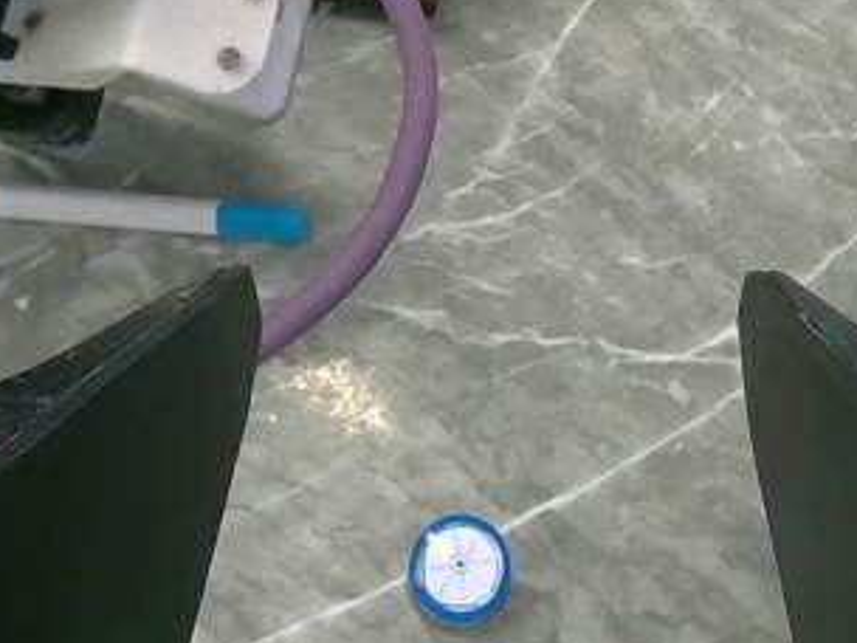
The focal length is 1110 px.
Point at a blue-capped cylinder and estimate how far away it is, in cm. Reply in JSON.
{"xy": [460, 565], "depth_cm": 29.8}
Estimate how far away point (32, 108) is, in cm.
29.9
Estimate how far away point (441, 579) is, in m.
0.296
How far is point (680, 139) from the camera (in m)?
0.429
